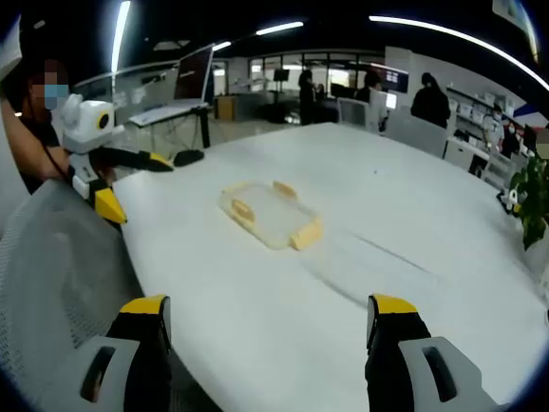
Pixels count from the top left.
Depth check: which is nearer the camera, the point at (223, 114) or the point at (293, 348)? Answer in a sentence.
When the point at (223, 114) and the point at (293, 348) are compared by distance to the camera, the closer is the point at (293, 348).

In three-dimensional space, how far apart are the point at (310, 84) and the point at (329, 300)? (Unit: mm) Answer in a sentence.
The distance from the point at (310, 84) to the point at (329, 300) is 4719 millimeters.

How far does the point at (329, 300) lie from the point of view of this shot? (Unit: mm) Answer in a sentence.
Seen from the camera, the point at (329, 300) lies at a depth of 208 millimeters.

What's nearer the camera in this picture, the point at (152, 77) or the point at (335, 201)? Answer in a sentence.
Of the point at (152, 77) and the point at (335, 201), the one in front from the camera's view is the point at (335, 201).

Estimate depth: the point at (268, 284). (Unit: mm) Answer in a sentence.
In this image, the depth of the point at (268, 284) is roughly 228 millimeters.

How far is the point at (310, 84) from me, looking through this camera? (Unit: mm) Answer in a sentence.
Measured from the camera, the point at (310, 84) is 3895 millimeters away.

